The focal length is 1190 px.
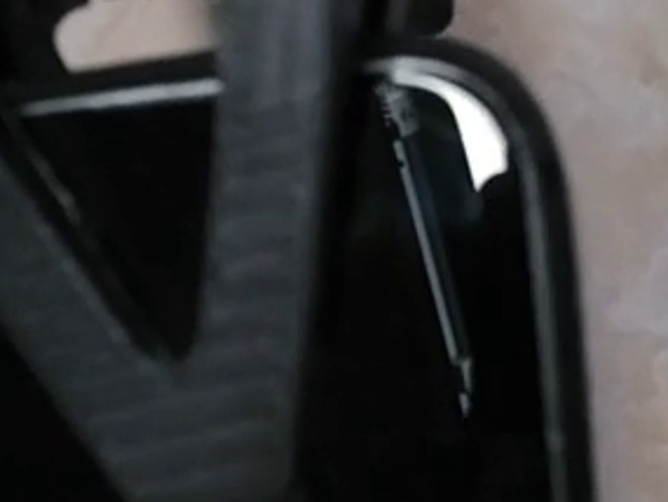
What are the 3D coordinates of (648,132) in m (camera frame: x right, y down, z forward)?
(0.093, -0.035, 0.349)

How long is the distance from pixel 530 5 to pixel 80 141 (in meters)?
0.260

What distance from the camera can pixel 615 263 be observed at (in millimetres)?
327

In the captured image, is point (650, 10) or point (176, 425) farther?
point (650, 10)

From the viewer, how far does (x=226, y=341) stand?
0.102 m

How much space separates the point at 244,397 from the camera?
0.102m

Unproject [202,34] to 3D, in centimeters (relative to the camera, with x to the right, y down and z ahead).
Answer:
(-3.4, -5.7, 30.9)

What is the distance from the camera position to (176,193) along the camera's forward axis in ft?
0.369

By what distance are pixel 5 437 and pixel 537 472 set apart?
0.053 meters

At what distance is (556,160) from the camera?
10.5 centimetres

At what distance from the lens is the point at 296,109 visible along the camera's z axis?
9.8cm

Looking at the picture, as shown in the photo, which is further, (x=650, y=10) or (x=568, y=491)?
(x=650, y=10)

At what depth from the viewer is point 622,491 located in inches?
11.86

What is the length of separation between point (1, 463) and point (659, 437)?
228mm

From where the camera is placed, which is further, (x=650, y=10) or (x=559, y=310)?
(x=650, y=10)

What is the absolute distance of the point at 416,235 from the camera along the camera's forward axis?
107mm

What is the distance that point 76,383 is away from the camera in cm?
10.4

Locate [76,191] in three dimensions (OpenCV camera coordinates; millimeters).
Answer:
(-25, -6, 112)

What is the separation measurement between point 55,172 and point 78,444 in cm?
2.8

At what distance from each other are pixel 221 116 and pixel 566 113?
254 millimetres
